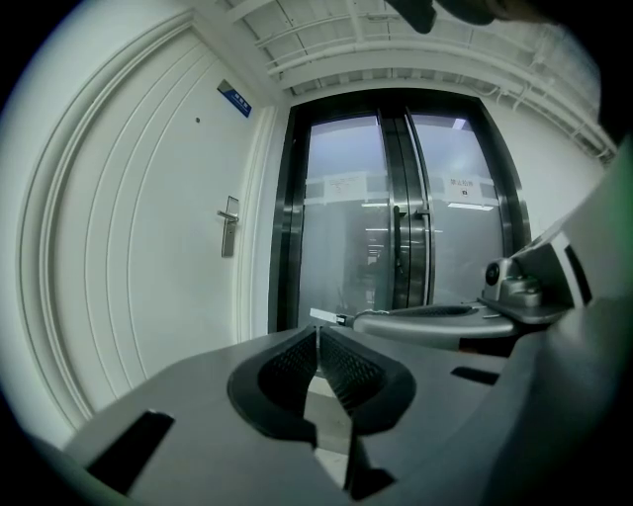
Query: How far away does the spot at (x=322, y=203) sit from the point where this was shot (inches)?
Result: 43.1
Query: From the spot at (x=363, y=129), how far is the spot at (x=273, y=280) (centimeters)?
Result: 143.1
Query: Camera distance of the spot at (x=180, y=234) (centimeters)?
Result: 49.4
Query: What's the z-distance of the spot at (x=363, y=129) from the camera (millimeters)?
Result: 1020
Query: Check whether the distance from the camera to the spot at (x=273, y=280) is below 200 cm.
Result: Yep
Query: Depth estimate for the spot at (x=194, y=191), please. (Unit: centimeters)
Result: 53.1
